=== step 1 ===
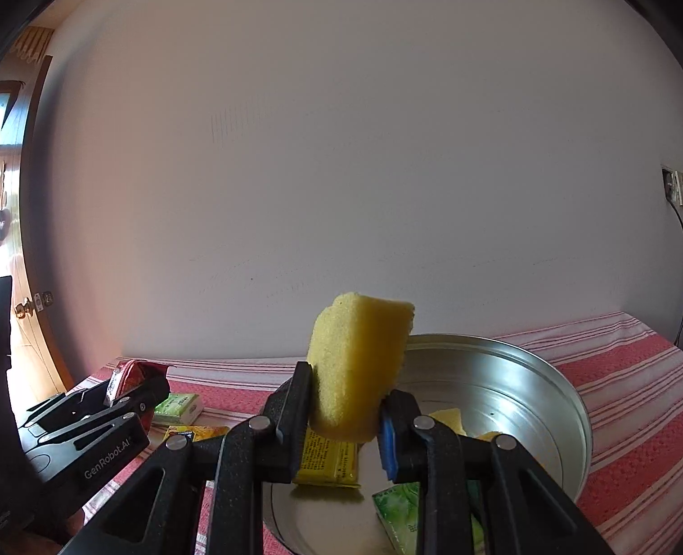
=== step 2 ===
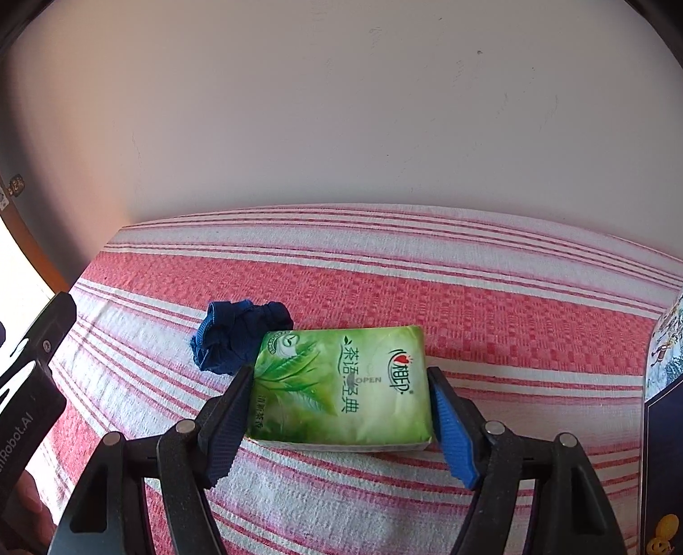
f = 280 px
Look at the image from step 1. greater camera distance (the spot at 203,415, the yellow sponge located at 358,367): The spot at 203,415.
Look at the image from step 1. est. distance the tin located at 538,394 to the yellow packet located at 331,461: 201 millimeters.
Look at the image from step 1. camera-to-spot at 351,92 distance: 325 millimeters.
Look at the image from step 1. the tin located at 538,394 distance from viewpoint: 196 millimeters.
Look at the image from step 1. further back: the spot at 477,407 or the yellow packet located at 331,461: The spot at 477,407.
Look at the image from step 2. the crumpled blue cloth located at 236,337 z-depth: 124 millimeters.
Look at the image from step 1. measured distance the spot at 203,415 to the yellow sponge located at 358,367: 318 millimeters.
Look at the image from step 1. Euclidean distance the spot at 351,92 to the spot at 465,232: 252 millimeters.
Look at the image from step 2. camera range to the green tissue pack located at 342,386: 98 millimeters.
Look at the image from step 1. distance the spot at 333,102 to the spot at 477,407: 417 millimeters.
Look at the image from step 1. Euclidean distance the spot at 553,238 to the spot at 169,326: 722 millimeters.
